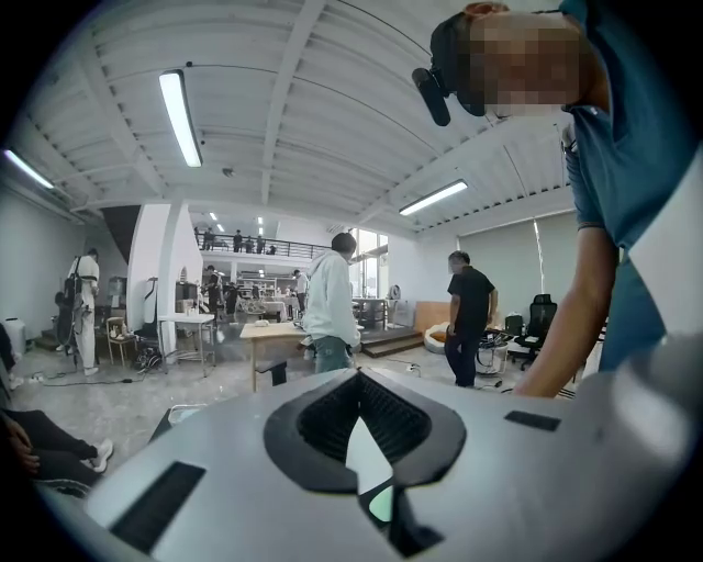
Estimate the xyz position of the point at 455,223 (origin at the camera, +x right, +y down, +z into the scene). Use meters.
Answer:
(2.386, -1.361, 3.422)

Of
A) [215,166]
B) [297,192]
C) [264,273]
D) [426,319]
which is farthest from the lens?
[264,273]

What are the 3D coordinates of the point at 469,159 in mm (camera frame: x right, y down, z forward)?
(1401, -1470, 1492)

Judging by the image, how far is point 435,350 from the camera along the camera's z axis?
9.469 feet

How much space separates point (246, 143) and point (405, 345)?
4.17 meters

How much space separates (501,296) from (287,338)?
3.85 meters

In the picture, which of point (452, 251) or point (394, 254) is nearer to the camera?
point (452, 251)

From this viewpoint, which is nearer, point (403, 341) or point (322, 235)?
point (403, 341)

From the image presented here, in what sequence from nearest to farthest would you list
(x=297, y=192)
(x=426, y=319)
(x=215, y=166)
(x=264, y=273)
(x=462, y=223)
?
(x=215, y=166) → (x=297, y=192) → (x=462, y=223) → (x=426, y=319) → (x=264, y=273)

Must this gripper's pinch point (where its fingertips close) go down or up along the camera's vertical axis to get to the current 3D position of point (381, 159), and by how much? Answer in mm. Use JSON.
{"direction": "up", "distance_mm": 1626}

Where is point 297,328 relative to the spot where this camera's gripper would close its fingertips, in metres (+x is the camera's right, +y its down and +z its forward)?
(-0.661, 0.501, 1.740)

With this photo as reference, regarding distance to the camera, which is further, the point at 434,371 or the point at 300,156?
the point at 434,371

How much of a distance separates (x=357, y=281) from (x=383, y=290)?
981mm

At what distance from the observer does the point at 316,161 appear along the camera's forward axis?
74.14 inches

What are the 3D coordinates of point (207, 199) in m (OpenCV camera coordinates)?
(-2.391, -1.351, 2.041)

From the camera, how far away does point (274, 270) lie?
15.930 feet

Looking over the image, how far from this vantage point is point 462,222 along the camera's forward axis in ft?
10.67

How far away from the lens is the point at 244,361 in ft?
7.77

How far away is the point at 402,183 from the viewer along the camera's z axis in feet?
7.47

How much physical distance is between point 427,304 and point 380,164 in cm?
340.2

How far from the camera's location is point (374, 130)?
1393 mm

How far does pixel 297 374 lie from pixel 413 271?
382.4cm

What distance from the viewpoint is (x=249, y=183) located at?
218.9 centimetres

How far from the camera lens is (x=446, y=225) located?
11.895 feet

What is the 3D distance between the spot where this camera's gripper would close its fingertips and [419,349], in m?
3.63

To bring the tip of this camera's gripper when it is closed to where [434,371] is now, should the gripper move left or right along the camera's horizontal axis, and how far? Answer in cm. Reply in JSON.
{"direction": "right", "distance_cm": 119.7}

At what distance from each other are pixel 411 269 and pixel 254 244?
15.372 ft
